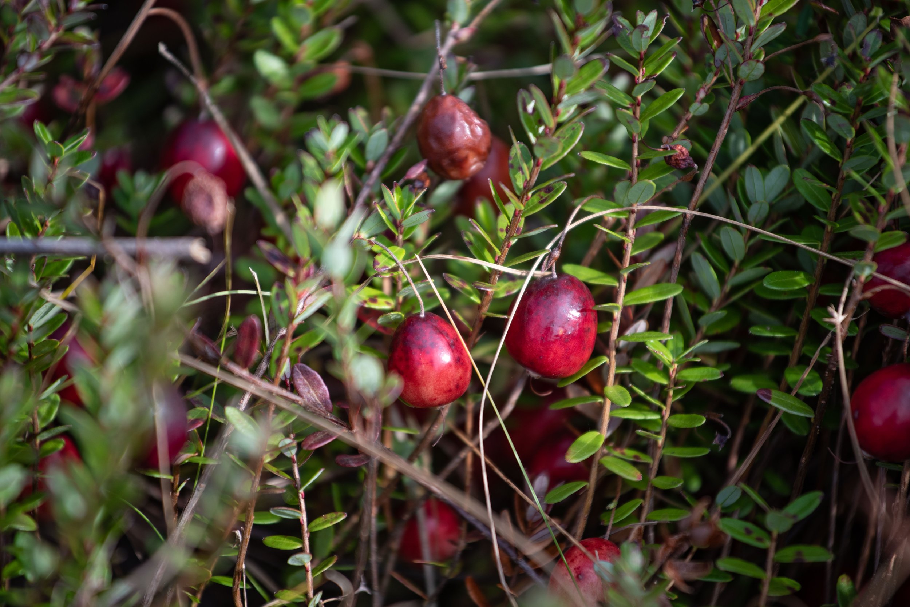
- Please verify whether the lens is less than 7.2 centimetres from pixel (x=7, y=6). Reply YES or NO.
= NO
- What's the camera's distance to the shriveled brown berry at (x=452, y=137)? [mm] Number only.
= 145
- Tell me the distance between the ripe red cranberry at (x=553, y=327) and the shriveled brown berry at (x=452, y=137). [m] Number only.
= 0.039
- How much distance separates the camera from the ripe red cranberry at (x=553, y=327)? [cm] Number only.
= 13.3
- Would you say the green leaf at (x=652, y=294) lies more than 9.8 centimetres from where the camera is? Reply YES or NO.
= YES
